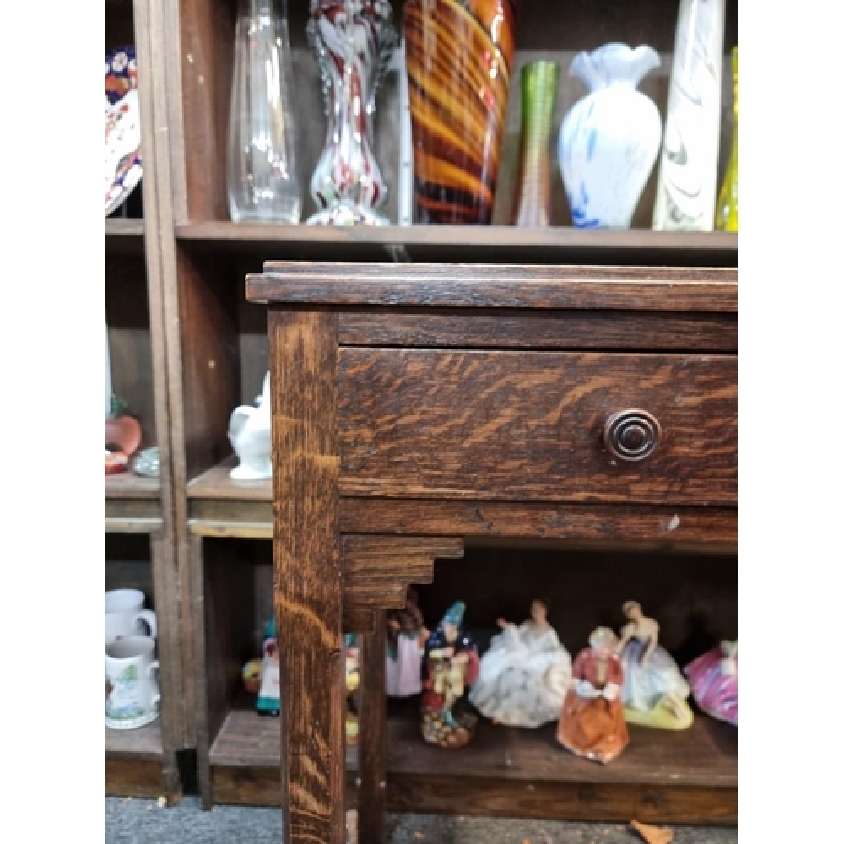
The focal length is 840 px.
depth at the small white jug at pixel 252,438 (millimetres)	1162
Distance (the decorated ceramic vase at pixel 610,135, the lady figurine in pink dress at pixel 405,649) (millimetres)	781
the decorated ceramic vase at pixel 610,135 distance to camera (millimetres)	1094
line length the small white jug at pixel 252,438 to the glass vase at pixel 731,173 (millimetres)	764
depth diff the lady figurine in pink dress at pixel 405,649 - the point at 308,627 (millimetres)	512
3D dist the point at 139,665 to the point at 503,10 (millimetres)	1048
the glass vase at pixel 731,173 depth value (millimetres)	1167
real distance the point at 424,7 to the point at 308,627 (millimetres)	826
